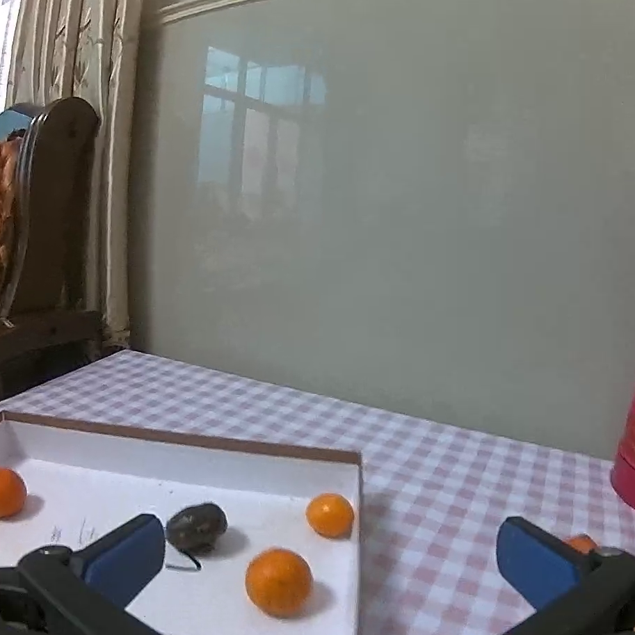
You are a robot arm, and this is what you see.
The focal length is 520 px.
proximity winner the round orange fruit located at (328, 514) vs the small orange located at (277, 576) = The small orange
the white tray depth value = 376 mm
distance the small orange located at (277, 576) to the round orange fruit located at (328, 514) = 79 mm
true width of the round orange fruit located at (328, 514) = 32 mm
